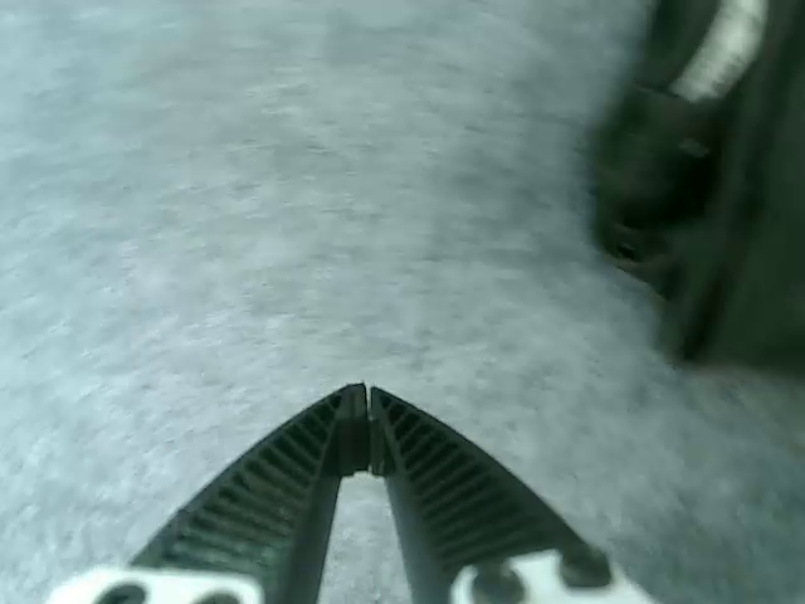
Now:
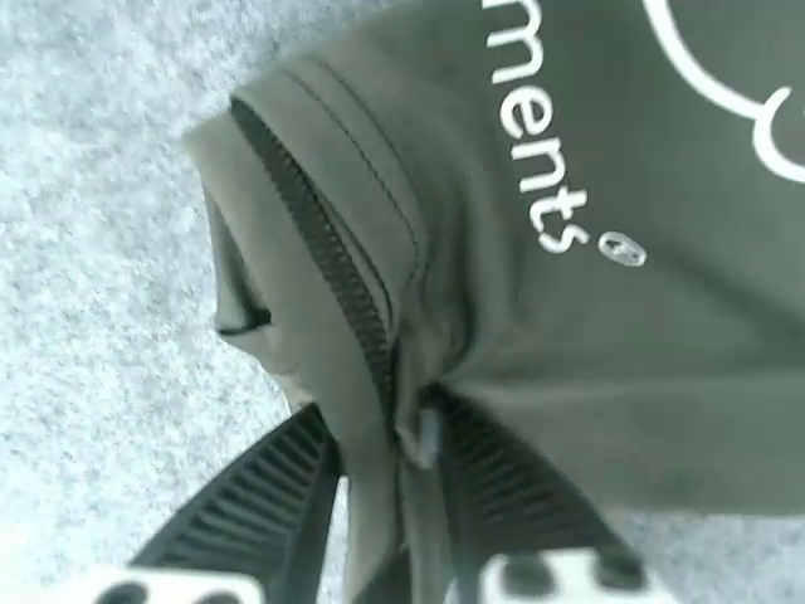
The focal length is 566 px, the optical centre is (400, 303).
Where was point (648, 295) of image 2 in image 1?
out of view
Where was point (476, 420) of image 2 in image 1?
on the gripper
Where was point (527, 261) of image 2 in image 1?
out of view
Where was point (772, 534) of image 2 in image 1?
out of view
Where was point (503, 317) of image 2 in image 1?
out of view
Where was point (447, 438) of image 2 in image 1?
on the gripper
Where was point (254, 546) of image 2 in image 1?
on the gripper
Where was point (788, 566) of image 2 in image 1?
out of view
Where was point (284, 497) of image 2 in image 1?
on the gripper
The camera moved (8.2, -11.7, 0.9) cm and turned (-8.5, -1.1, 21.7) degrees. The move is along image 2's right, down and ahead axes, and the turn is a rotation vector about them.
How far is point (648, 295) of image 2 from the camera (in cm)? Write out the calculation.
Same point in image 1: out of view, so can't triangulate
Estimated depth ~ 14.8 cm
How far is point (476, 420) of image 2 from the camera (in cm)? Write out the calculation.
Same point in image 1: it moves with the camera, so can't triangulate
Estimated depth ~ 11.6 cm
